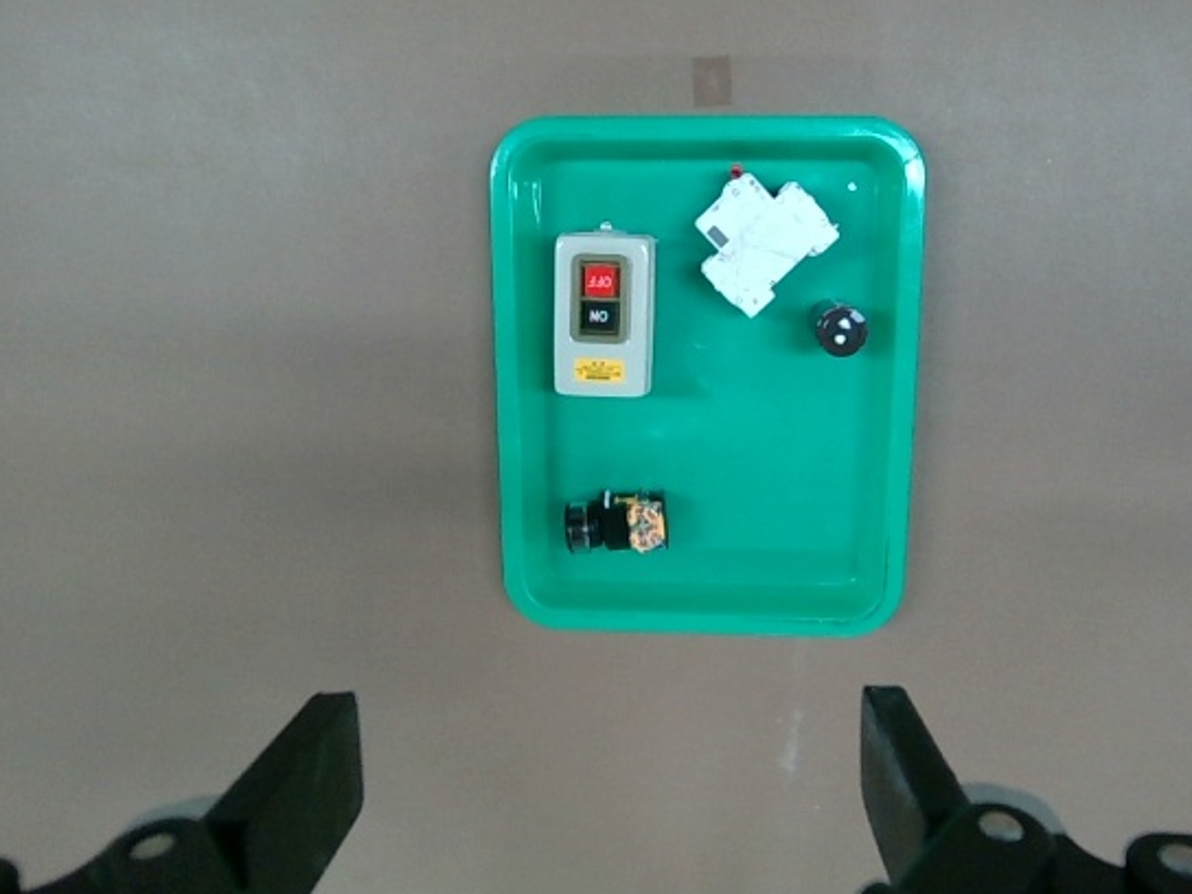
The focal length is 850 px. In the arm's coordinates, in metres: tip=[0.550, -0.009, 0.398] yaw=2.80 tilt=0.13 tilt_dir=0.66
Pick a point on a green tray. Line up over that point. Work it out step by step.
Green tray: pixel (776, 441)
Spot straight below the gripper: (696, 356)
Gap right in the picture ~ 0.053 m
Gap up in the picture ~ -0.057 m
Picture right, in the arm's axes = (cos(yaw), sin(yaw)) = (cos(2.80), sin(2.80)) = (-0.942, 0.335)
Picture up, in the arm's axes = (-sin(yaw), cos(yaw)) = (-0.335, -0.942)
Move = gap right * picture right + gap up * picture up = 0.053 * (-0.942, 0.335) + (-0.057) * (-0.335, -0.942) = (-0.031, 0.071) m
Target = tip + move = (0.550, -0.009) + (-0.031, 0.071) = (0.519, 0.062) m
Distance to move = sqrt((-0.031)**2 + 0.071**2) = 0.077 m
Lined up before the move (within 0.02 m)? 0.077 >= 0.02, so no
